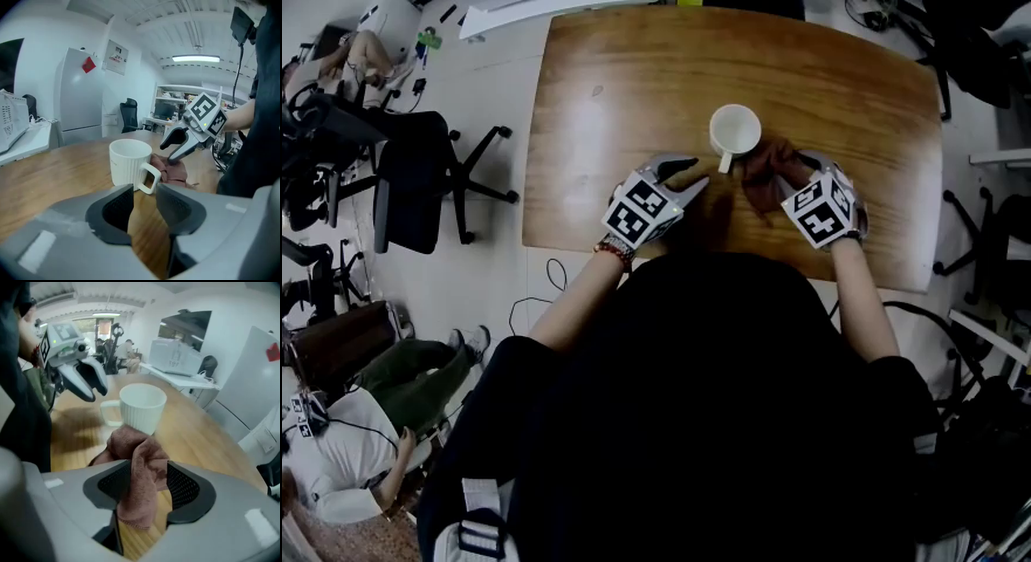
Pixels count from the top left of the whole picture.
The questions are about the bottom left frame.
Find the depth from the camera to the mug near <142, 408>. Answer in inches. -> 5.3
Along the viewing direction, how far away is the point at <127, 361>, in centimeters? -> 179.7
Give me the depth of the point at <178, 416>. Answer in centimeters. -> 26.9
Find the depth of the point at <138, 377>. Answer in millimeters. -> 501
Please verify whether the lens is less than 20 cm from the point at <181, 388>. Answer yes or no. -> No.
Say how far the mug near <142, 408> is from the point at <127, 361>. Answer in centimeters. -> 226.2
